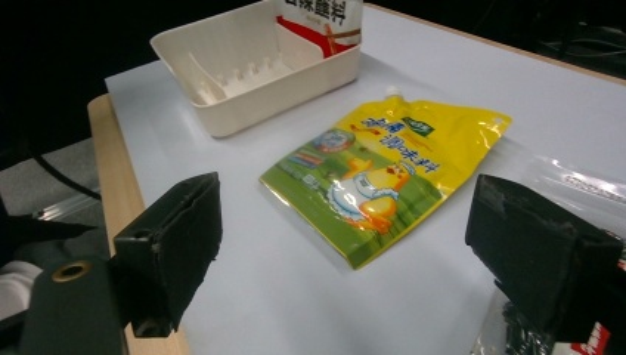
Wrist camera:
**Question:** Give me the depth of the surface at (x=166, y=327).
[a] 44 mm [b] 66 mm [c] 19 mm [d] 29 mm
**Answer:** [b] 66 mm

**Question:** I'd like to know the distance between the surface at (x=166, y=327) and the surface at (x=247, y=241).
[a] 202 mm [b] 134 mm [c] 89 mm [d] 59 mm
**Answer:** [a] 202 mm

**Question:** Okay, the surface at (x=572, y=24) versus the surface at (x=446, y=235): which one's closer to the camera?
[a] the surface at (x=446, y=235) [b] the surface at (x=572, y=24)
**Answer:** [a] the surface at (x=446, y=235)

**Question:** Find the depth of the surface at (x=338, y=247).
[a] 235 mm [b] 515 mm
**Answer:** [a] 235 mm

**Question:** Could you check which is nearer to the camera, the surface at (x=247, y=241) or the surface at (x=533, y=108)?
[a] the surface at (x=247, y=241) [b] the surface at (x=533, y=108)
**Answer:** [a] the surface at (x=247, y=241)

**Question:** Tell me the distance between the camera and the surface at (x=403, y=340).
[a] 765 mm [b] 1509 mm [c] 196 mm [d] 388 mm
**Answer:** [c] 196 mm

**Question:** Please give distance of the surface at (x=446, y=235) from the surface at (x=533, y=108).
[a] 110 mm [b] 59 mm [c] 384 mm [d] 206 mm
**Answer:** [d] 206 mm

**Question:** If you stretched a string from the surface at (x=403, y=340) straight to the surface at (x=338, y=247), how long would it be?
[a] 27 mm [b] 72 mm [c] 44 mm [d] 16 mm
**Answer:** [b] 72 mm

